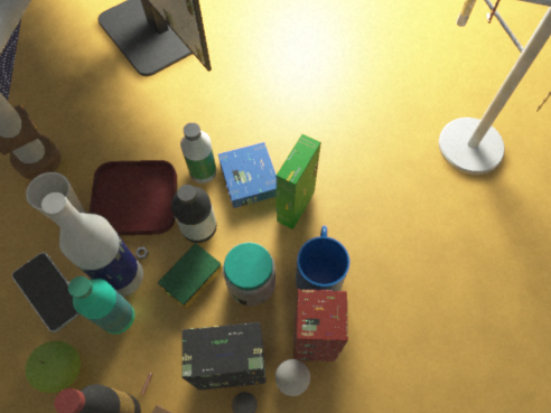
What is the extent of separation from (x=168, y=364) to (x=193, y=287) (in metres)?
0.134

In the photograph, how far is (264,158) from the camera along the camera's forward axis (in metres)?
0.987

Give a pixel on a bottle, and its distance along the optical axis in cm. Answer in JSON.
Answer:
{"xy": [194, 214], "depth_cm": 85.4}

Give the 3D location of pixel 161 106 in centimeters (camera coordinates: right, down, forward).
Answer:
(-23.9, -20.9, 108.2)

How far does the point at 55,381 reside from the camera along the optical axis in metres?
0.783

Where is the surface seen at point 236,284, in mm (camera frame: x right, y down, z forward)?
(-61, 125, 805)

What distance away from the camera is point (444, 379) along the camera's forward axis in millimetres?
834

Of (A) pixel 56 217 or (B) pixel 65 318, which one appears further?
(B) pixel 65 318

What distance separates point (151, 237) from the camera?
3.124 ft

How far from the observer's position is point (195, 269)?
893 millimetres

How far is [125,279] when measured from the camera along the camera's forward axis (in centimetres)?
85.0

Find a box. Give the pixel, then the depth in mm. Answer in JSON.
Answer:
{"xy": [249, 174], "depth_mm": 972}

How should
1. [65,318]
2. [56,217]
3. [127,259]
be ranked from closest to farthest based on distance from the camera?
[56,217], [127,259], [65,318]

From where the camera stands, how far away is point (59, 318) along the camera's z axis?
880 millimetres

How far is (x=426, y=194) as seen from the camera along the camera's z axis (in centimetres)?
98.8

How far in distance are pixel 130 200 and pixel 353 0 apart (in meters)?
0.707

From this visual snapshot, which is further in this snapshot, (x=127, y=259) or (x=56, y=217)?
(x=127, y=259)

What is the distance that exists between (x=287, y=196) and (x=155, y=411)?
40.3 cm

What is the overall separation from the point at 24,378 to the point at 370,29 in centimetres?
99.6
